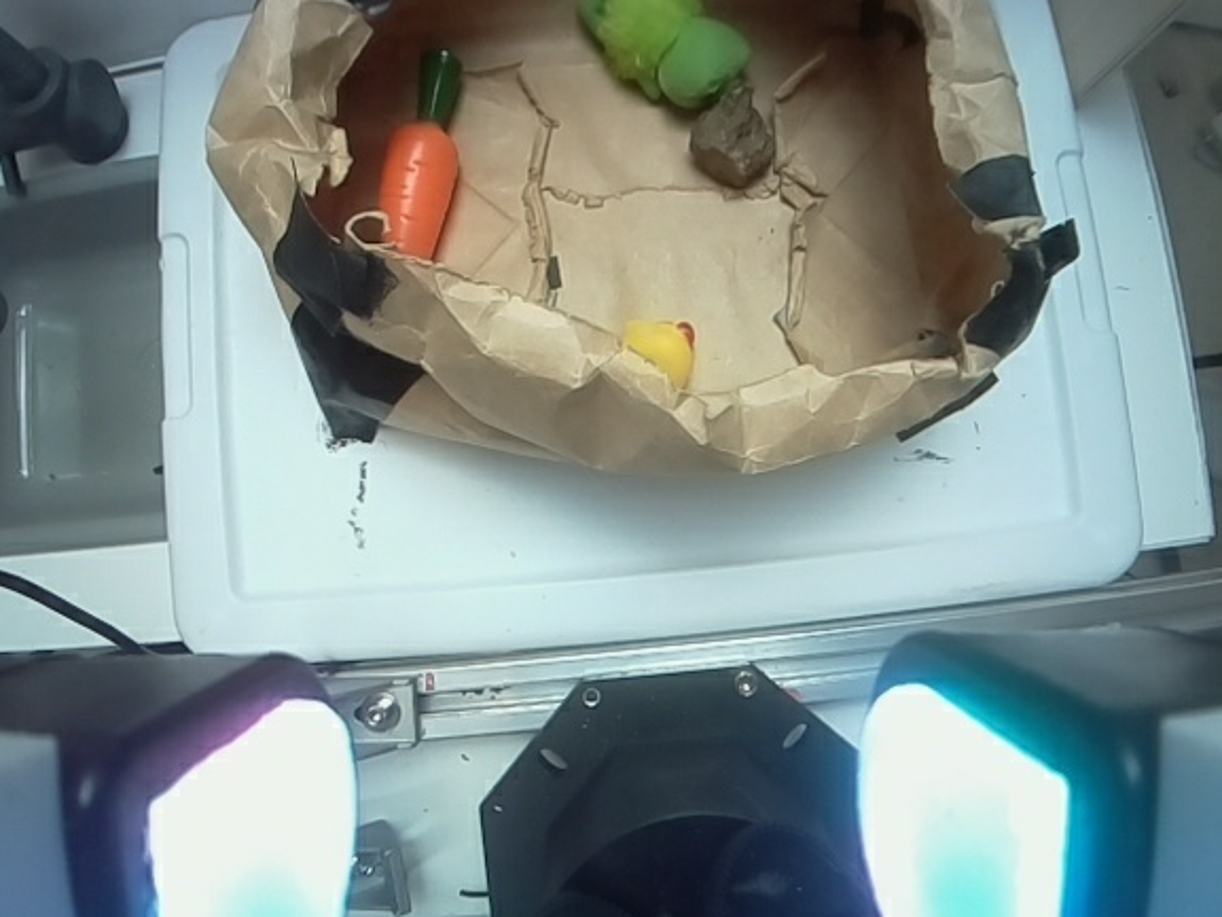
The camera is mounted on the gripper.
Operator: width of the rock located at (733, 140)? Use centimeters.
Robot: 3.4 centimeters
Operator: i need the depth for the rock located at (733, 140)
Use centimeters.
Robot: 28.4 centimeters
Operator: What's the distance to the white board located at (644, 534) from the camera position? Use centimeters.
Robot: 29.4 centimeters
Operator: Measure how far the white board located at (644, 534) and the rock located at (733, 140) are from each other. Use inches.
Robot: 6.6 inches
